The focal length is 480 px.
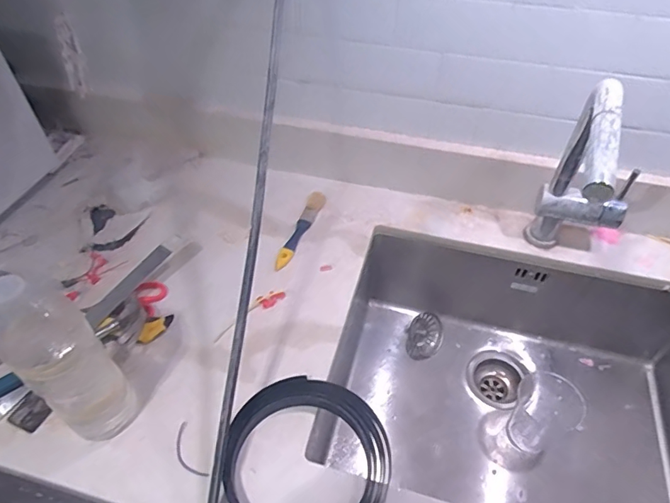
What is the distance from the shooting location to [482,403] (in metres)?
0.833

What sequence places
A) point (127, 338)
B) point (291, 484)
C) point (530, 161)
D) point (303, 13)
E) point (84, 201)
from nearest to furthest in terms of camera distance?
1. point (291, 484)
2. point (127, 338)
3. point (303, 13)
4. point (530, 161)
5. point (84, 201)

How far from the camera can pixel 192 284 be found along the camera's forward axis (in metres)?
0.738

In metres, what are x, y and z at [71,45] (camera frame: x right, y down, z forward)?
(-0.314, -0.244, 0.574)

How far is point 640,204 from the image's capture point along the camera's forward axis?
2.537 ft

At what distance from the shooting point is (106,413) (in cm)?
53.9

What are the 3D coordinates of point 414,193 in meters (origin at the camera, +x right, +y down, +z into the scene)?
(0.145, -0.106, 0.882)

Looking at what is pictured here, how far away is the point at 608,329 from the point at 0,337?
0.930 meters

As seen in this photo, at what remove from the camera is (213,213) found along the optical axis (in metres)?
0.833

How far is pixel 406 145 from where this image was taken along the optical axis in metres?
0.823

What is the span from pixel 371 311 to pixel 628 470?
0.502 meters

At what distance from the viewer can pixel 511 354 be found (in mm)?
902

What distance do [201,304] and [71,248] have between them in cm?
24.2

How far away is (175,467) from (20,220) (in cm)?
54.1

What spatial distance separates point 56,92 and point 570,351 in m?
1.101

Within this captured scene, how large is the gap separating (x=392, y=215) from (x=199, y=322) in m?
0.373

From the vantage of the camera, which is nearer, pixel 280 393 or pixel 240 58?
pixel 280 393

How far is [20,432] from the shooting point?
579mm

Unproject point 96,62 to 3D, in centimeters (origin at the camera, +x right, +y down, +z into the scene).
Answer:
(-46.3, -36.5, 93.3)

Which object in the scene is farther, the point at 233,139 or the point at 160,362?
the point at 233,139

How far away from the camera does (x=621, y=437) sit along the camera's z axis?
0.811 metres

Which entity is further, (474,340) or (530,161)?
(474,340)

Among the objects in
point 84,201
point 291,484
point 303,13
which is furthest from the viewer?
point 84,201
